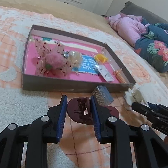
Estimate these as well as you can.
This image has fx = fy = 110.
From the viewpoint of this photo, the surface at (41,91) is 189 millimeters away.
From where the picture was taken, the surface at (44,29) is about 307 millimeters away.
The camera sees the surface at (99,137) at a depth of 67 millimeters.
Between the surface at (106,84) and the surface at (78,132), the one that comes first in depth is the surface at (78,132).
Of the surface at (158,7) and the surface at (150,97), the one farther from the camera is the surface at (158,7).
